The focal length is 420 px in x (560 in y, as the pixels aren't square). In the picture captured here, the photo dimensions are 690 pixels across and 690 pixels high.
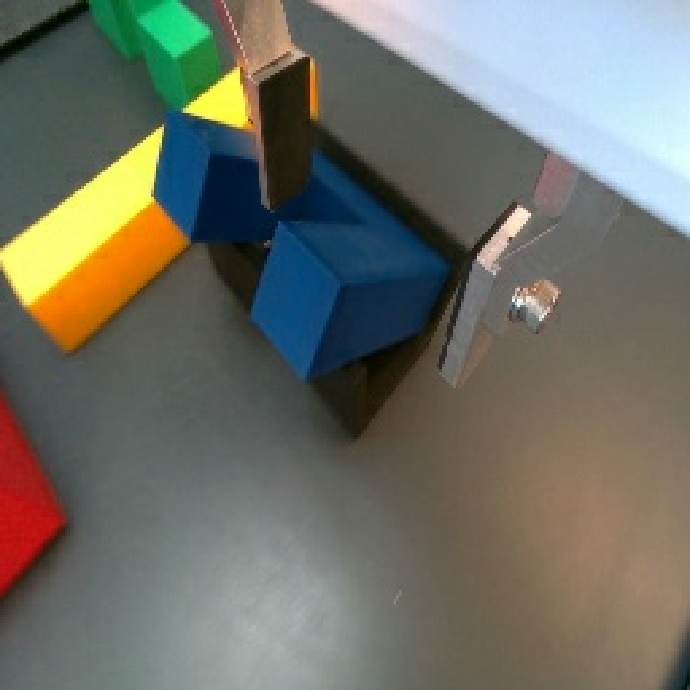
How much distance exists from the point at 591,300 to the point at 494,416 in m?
0.085

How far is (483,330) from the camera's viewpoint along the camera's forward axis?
111mm

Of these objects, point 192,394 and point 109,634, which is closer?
point 109,634

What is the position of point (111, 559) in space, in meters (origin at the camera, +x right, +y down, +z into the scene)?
(-0.105, 0.074, 0.195)

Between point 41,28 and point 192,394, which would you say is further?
point 41,28

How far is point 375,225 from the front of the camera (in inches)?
7.93

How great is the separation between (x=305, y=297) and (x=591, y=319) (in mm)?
180

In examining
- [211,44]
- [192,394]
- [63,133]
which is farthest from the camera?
[63,133]

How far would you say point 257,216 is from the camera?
19.8 cm

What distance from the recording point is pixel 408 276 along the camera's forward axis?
176 millimetres

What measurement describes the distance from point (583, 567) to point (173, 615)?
0.599 ft

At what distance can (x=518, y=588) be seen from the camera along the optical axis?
18.4cm

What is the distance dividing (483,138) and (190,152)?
0.214 m

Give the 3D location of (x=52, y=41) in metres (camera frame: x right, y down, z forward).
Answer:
(-0.247, -0.200, 0.364)

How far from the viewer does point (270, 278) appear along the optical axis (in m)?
0.150

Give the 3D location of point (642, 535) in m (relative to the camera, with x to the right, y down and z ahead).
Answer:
(0.140, 0.064, 0.191)

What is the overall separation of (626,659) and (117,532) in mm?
228

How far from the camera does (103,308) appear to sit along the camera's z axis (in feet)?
0.793

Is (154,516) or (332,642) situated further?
(154,516)

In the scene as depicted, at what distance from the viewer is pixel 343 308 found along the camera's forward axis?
0.143 m

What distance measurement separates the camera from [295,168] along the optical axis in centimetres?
15.9

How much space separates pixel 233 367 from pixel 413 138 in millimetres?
177

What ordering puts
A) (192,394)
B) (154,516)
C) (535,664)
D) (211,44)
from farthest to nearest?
(211,44) → (192,394) → (154,516) → (535,664)
